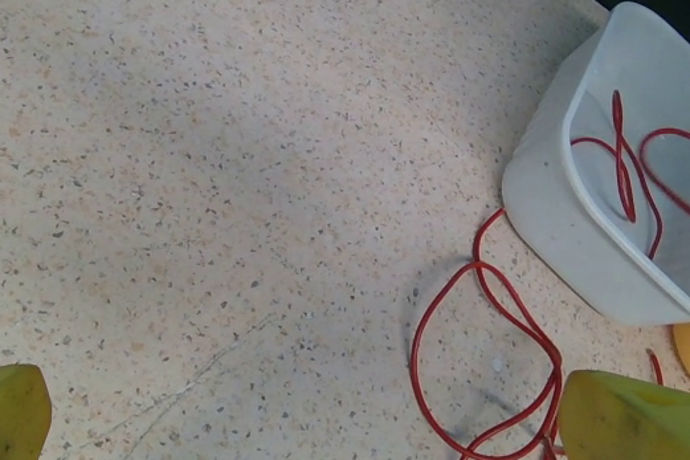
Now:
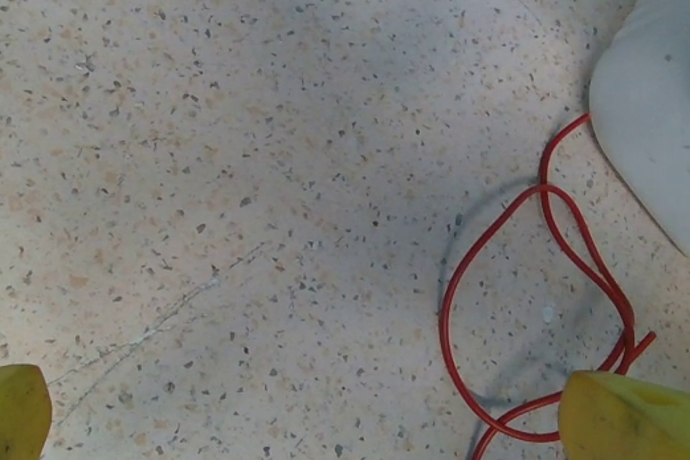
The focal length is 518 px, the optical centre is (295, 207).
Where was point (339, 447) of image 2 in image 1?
out of view
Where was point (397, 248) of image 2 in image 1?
[371, 315]
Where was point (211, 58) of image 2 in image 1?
[224, 184]
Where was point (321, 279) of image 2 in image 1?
[315, 340]
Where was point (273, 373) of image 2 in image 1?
[285, 415]
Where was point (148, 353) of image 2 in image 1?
[190, 401]
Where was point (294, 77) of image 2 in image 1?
[283, 194]
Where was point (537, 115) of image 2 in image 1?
[465, 212]
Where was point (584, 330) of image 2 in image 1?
[529, 377]
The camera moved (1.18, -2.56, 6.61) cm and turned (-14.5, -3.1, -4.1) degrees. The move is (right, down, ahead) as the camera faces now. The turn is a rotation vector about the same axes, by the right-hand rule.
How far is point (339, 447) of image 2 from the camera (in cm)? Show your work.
In image 1: out of view, so can't triangulate
Estimated depth ≈ 18.8 cm
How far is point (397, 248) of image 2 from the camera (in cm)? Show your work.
In image 1: (371, 315)
Lens distortion: small
Corrected for the turn = (371, 315) rotated by (14.5, 3.1, 4.1) degrees = (395, 189)
Shift in y = 189 − 248 = -59 px
Pixels from centre = 189 − 207 = -18 px
Depth = (focal length × move down − pixels from centre × move ahead) ÷ shift = (518 × (-2.56) − (-18) × 6.61) ÷ (-59) = (-1326.08 − (-118.98)) ÷ (-59) = -1207.1 ÷ (-59) = 20.5 cm
